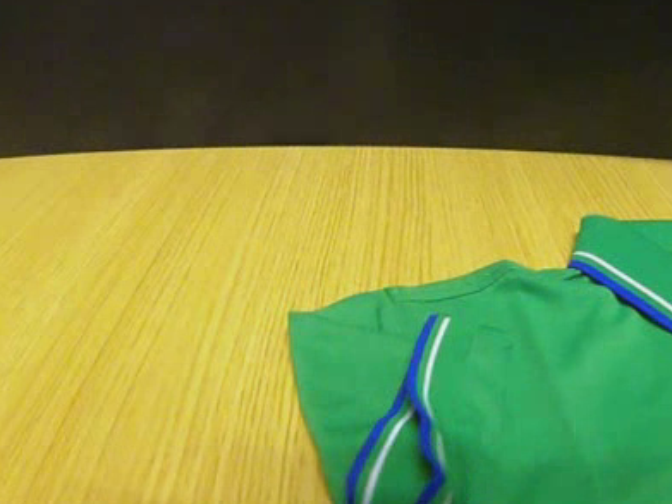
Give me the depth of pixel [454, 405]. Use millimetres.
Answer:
approximately 167 millimetres
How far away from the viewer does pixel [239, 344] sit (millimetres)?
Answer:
approximately 202 millimetres
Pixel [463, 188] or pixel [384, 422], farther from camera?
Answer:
pixel [463, 188]
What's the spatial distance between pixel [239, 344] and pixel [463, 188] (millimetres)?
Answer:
approximately 146 millimetres
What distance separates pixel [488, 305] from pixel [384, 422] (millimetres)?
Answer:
approximately 71 millimetres
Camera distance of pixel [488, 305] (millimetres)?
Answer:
approximately 206 millimetres
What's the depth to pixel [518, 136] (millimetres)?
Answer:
approximately 299 millimetres
